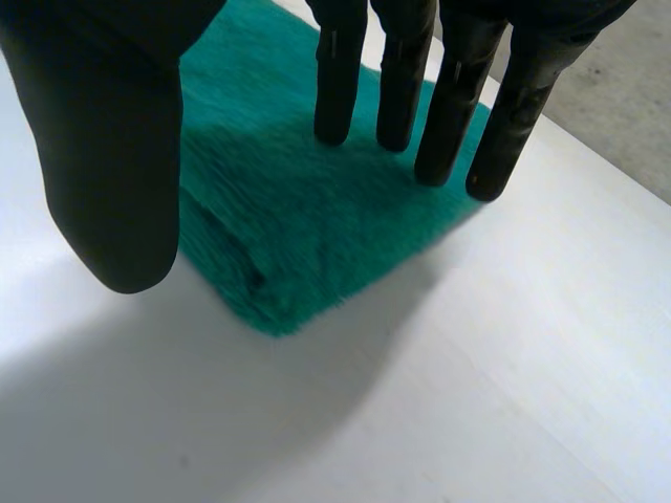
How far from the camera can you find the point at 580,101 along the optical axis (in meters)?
0.558

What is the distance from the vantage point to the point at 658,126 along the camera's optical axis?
0.519m

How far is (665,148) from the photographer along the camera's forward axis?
1.716ft

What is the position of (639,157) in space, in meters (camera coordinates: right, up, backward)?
(0.407, 0.120, -0.541)

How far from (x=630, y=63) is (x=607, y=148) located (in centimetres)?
10.6

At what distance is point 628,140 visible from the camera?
542 millimetres

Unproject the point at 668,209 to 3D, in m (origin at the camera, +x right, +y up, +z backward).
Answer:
(0.418, 0.049, -0.507)

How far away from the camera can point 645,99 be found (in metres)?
0.518

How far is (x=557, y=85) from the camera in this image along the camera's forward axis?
567mm

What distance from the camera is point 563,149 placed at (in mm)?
491

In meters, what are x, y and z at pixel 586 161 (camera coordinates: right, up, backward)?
(0.309, 0.105, -0.496)

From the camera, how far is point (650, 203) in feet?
1.604

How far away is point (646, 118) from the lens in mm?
524
